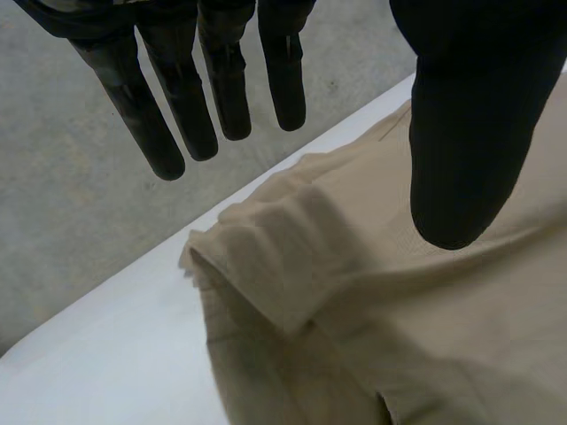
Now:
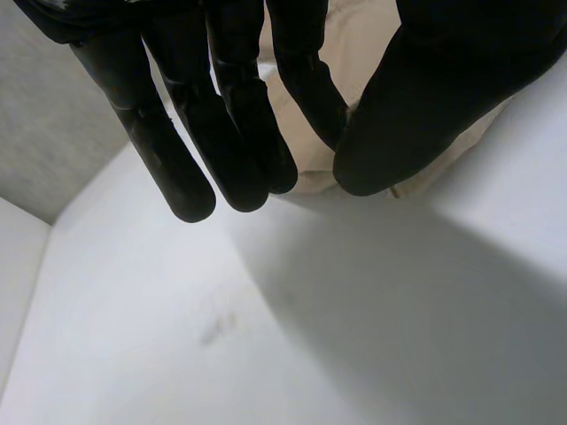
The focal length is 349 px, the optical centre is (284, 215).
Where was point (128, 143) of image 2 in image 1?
[117, 274]
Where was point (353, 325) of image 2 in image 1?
out of view
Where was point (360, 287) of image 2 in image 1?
out of view
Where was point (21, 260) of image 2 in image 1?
out of view
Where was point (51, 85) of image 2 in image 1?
[54, 208]
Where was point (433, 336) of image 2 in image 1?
out of view
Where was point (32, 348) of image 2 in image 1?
out of view
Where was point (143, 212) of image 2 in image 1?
[106, 387]
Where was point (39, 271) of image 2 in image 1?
out of view
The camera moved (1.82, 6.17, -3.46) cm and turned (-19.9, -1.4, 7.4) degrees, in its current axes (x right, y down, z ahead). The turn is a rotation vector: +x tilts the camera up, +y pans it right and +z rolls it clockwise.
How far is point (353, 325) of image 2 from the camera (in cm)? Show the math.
In image 1: out of view, so can't triangulate
Estimated depth ≈ 15.4 cm
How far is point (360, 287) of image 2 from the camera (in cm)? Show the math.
In image 1: out of view, so can't triangulate
Estimated depth ≈ 16.4 cm
